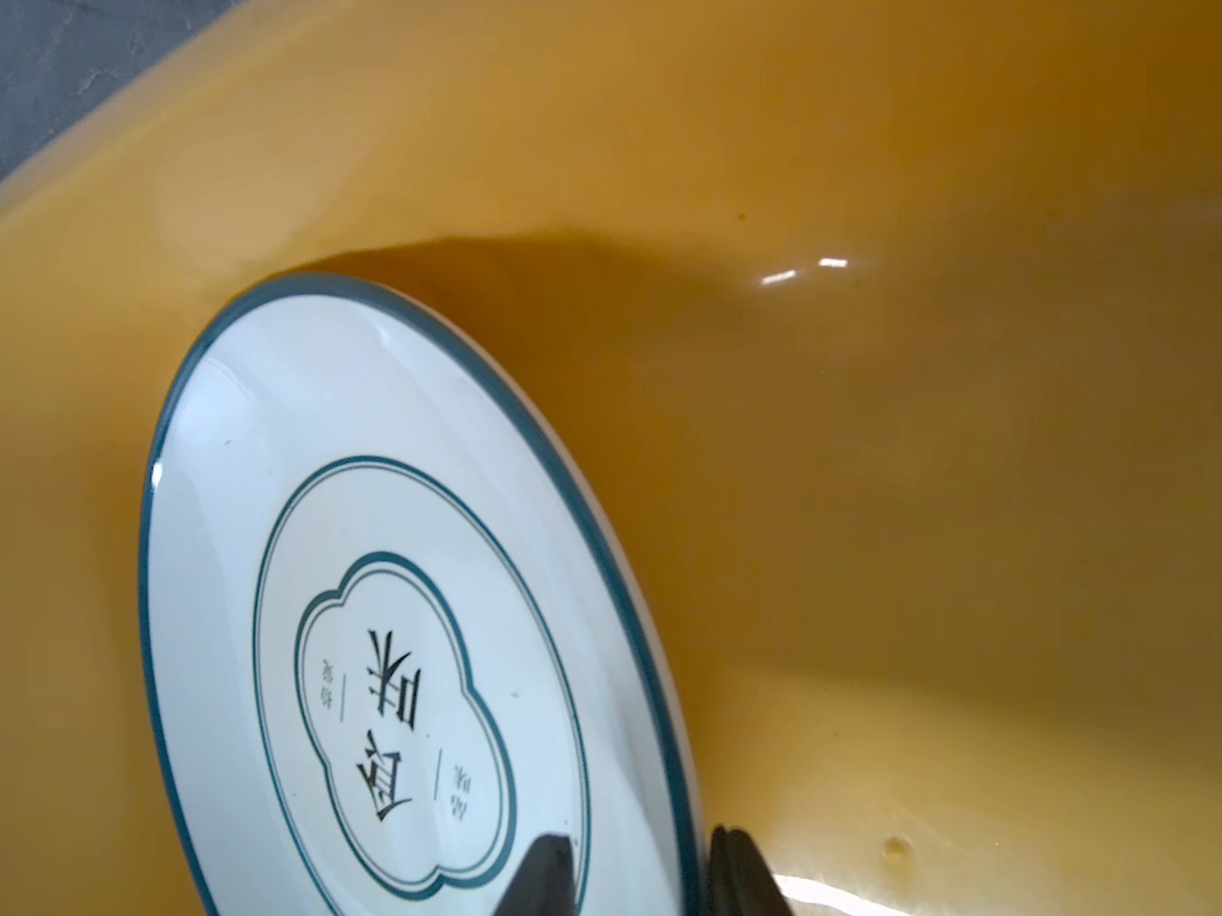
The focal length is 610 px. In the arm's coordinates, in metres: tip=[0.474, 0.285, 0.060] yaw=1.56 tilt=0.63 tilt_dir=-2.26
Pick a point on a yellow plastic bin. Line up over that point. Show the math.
Yellow plastic bin: pixel (995, 307)
Spot straight below the gripper: (657, 828)
Error right in the image ≈ 0.046 m
Error up in the image ≈ 0.082 m
Image right, in the arm's axes = (cos(yaw), sin(yaw)) = (cos(1.56), sin(1.56)) = (0.011, 1.000)
Image up, in the arm's axes = (-sin(yaw), cos(yaw)) = (-1.000, 0.011)
Move = error right * image right + error up * image up = 0.046 * (0.011, 1.000) + 0.082 * (-1.000, 0.011) = (-0.081, 0.047) m
Target = tip + move = (0.474, 0.285) + (-0.081, 0.047) = (0.393, 0.332) m
Distance to move = sqrt((-0.081)^2 + 0.047^2) = 0.094 m
Lined up before the move (within 0.02 m)? 0.094 >= 0.02, so no
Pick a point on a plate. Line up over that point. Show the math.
Plate: pixel (414, 693)
Spot straight below the gripper: (657, 828)
Error right in the image ≈ -0.070 m
Error up in the image ≈ 0.006 m
Image right, in the arm's axes = (cos(yaw), sin(yaw)) = (cos(1.56), sin(1.56)) = (0.011, 1.000)
Image up, in the arm's axes = (-sin(yaw), cos(yaw)) = (-1.000, 0.011)
Move = error right * image right + error up * image up = -0.070 * (0.011, 1.000) + 0.006 * (-1.000, 0.011) = (-0.007, -0.070) m
Target = tip + move = (0.474, 0.285) + (-0.007, -0.070) = (0.467, 0.215) m
Distance to move = sqrt((-0.007)^2 + (-0.070)^2) = 0.070 m
Lined up before the move (within 0.02 m)? 0.070 >= 0.02, so no
